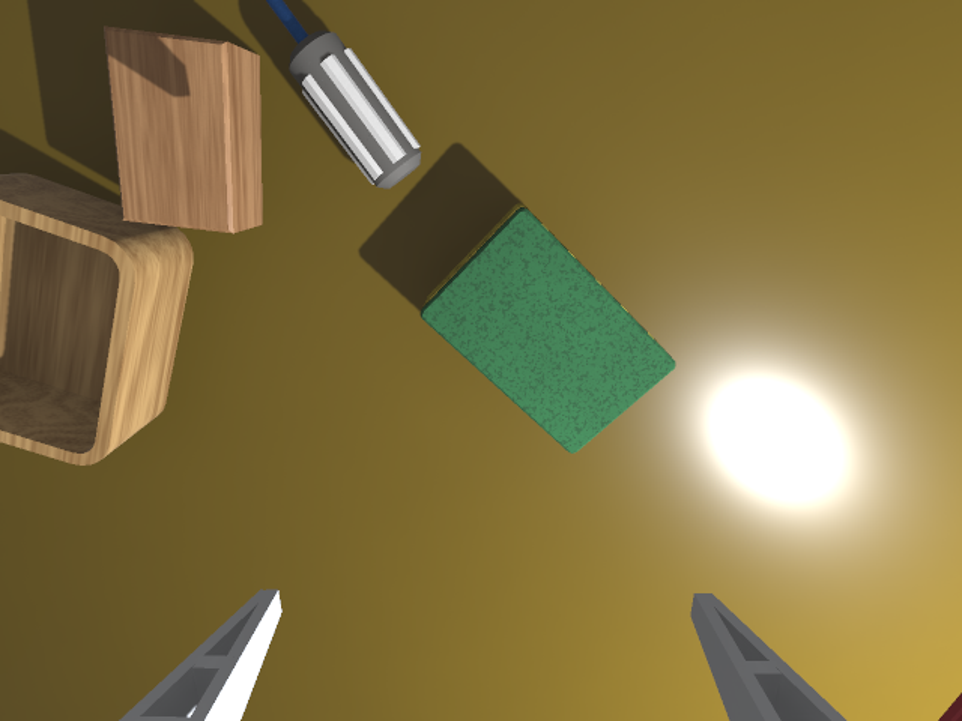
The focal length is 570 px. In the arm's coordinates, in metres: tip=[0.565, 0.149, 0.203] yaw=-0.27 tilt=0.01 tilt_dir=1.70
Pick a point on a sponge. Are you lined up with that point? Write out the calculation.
Sponge: pixel (546, 331)
Where the gripper would land: (487, 369)
Offset right in the image ≈ 0.023 m
Offset up in the image ≈ 0.027 m
Image right, in the arm's axes = (cos(yaw), sin(yaw)) = (cos(-0.27), sin(-0.27)) = (0.964, -0.267)
Image up, in the arm's axes = (-sin(yaw), cos(yaw)) = (0.267, 0.964)
Move = offset right × image right + offset up × image up = 0.023 × (0.964, -0.267) + 0.027 × (0.267, 0.964) = (0.029, 0.020) m
Target = tip + move = (0.565, 0.149) + (0.029, 0.020) = (0.594, 0.169) m
Length of the move = √(0.029² + 0.020²) = 0.035 m
Lined up (within 0.02 m)? 0.035 ≥ 0.02, so no
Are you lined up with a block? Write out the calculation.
Block: pixel (185, 129)
Where the gripper would land: (487, 369)
Offset right in the image ≈ -0.104 m
Offset up in the image ≈ 0.100 m
Image right, in the arm's axes = (cos(yaw), sin(yaw)) = (cos(-0.27), sin(-0.27)) = (0.964, -0.267)
Image up, in the arm's axes = (-sin(yaw), cos(yaw)) = (0.267, 0.964)
Move = offset right × image right + offset up × image up = -0.104 × (0.964, -0.267) + 0.100 × (0.267, 0.964) = (-0.074, 0.124) m
Target = tip + move = (0.565, 0.149) + (-0.074, 0.124) = (0.491, 0.273) m
Length of the move = √((-0.074)² + 0.124²) = 0.144 m
Lined up (within 0.02 m)? 0.144 ≥ 0.02, so no
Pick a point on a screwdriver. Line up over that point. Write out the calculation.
Screwdriver: pixel (350, 102)
Where the gripper would land: (487, 369)
Offset right in the image ≈ -0.049 m
Offset up in the image ≈ 0.109 m
Image right, in the arm's axes = (cos(yaw), sin(yaw)) = (cos(-0.27), sin(-0.27)) = (0.964, -0.267)
Image up, in the arm's axes = (-sin(yaw), cos(yaw)) = (0.267, 0.964)
Move = offset right × image right + offset up × image up = -0.049 × (0.964, -0.267) + 0.109 × (0.267, 0.964) = (-0.018, 0.118) m
Target = tip + move = (0.565, 0.149) + (-0.018, 0.118) = (0.547, 0.267) m
Length of the move = √((-0.018)² + 0.118²) = 0.119 m
Already lined up (within 0.02 m)? 0.119 ≥ 0.02, so no
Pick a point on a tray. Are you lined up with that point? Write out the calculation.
Tray: pixel (77, 317)
Where the gripper would land: (487, 369)
Offset right in the image ≈ -0.179 m
Offset up in the image ≈ 0.025 m
Image right, in the arm's axes = (cos(yaw), sin(yaw)) = (cos(-0.27), sin(-0.27)) = (0.964, -0.267)
Image up, in the arm's axes = (-sin(yaw), cos(yaw)) = (0.267, 0.964)
Move = offset right × image right + offset up × image up = -0.179 × (0.964, -0.267) + 0.025 × (0.267, 0.964) = (-0.166, 0.072) m
Target = tip + move = (0.565, 0.149) + (-0.166, 0.072) = (0.399, 0.221) m
Length of the move = √((-0.166)² + 0.072²) = 0.181 m
Lined up (within 0.02 m)? 0.181 ≥ 0.02, so no
